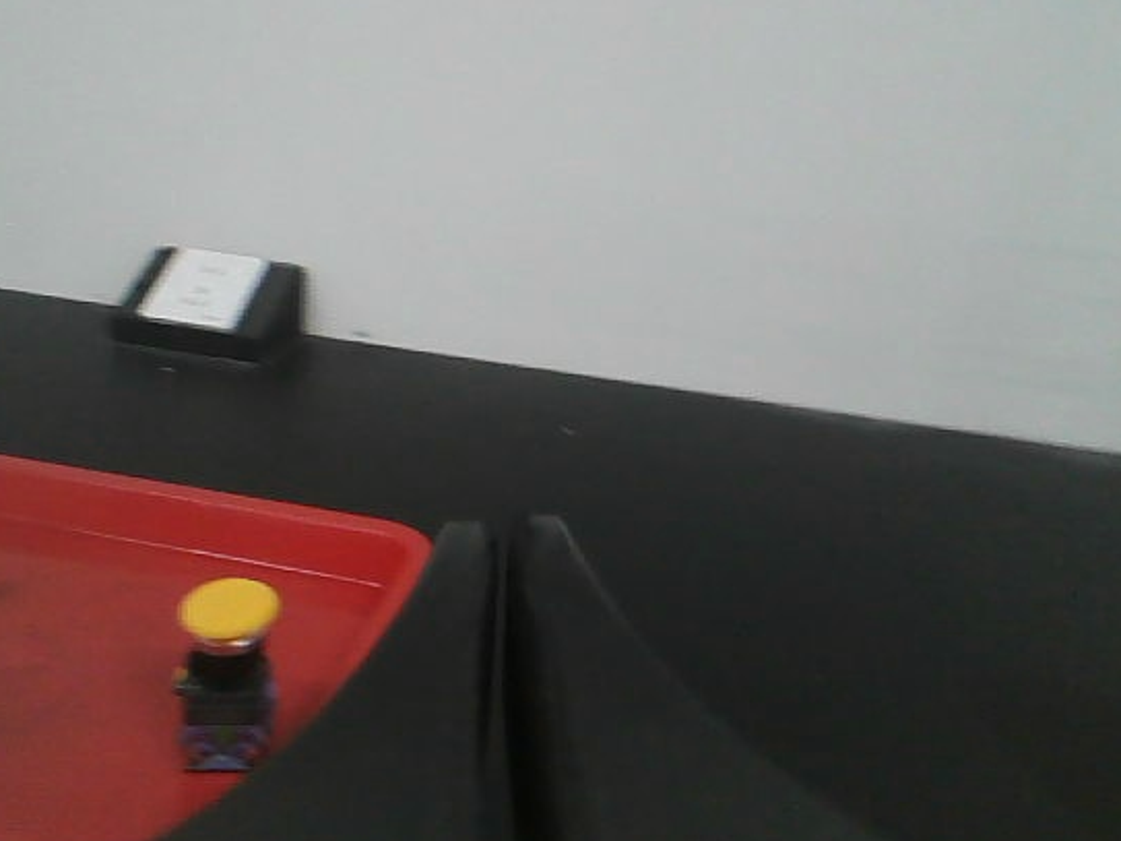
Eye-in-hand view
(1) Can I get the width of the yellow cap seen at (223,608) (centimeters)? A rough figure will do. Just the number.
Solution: 4
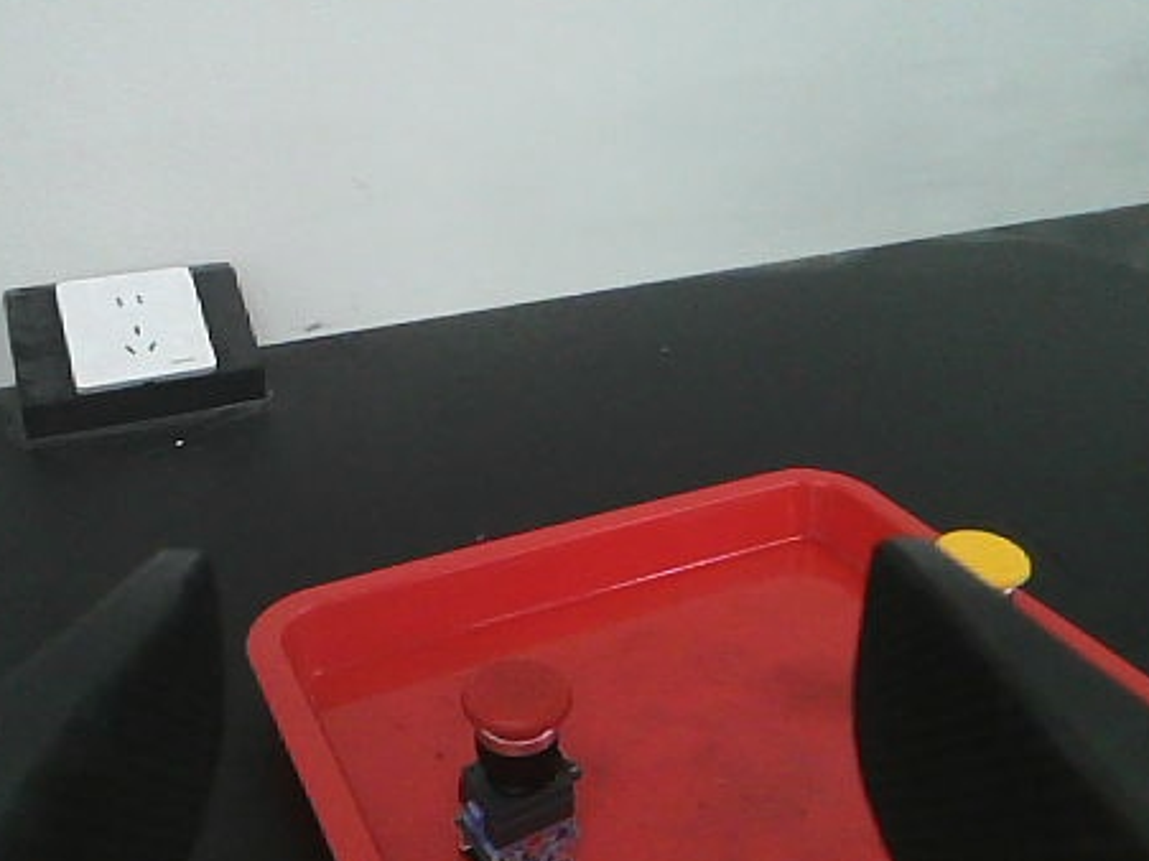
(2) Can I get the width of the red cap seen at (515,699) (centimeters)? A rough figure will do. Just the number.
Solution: 4
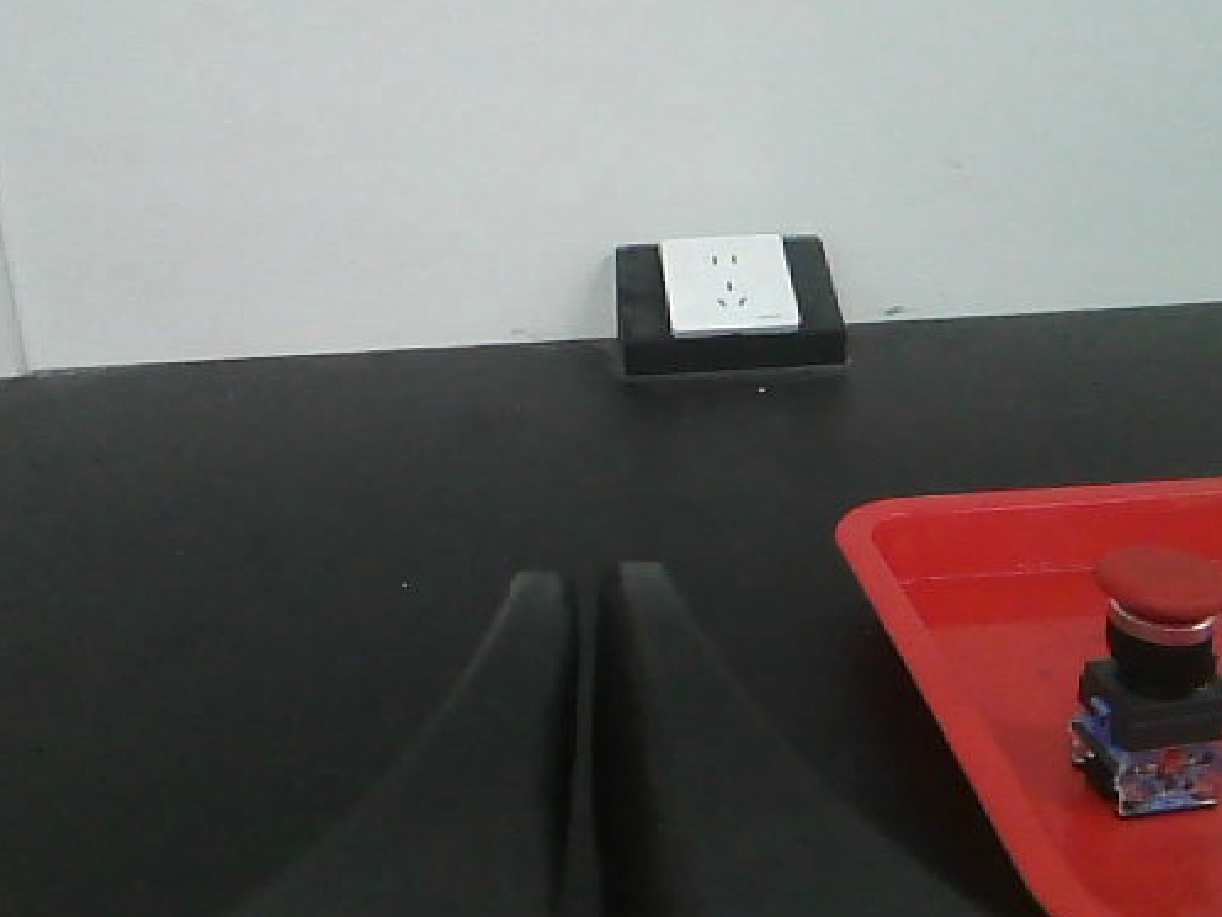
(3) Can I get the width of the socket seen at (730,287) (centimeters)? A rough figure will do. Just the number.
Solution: 9
